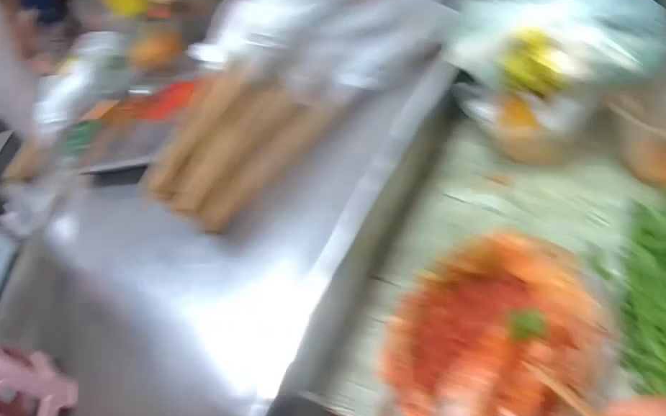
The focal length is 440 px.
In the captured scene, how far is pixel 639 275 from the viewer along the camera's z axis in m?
0.361

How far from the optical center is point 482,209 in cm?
52.2

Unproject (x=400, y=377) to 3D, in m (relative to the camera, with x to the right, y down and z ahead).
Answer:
(0.058, 0.158, 0.389)

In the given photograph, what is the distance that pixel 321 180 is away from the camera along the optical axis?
0.513 metres

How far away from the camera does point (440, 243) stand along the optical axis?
1.658ft

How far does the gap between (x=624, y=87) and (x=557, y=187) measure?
16.2 centimetres

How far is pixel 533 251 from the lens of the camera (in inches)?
15.32

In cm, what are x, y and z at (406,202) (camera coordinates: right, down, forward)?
(9.1, -0.7, 54.3)

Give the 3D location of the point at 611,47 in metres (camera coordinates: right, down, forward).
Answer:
(0.264, -0.174, 0.360)

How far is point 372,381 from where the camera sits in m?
0.449

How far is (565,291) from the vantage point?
35.8 centimetres

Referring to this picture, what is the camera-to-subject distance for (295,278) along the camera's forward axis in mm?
515

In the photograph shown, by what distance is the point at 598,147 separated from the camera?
0.459 meters
